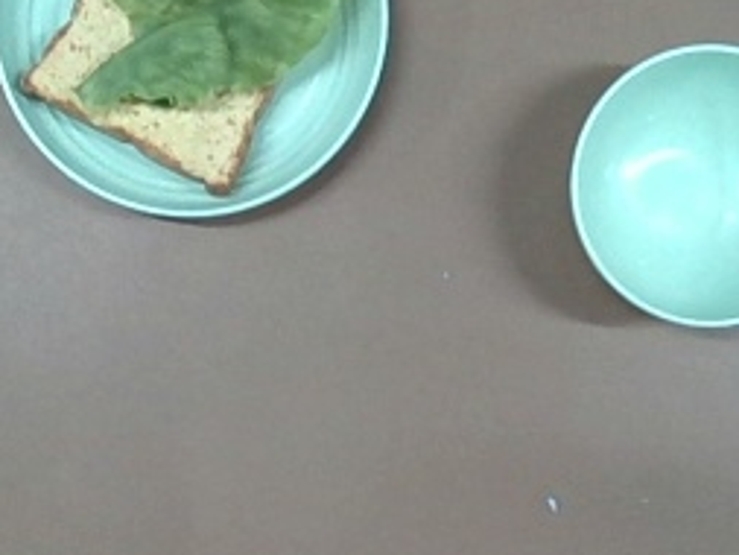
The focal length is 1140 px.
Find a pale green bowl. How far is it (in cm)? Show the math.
Pixel: (714, 188)
Edge pixels: (709, 45), (709, 325)
Size in the image = 325 − 45 = 280 px
Physical size ≈ 13.7 cm
Distance = focal length × physical size / size in the image = 1140 × 13.7 / 280 = 55.8 cm
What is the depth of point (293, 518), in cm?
59.7
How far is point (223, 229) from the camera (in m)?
0.592
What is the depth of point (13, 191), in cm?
58.9
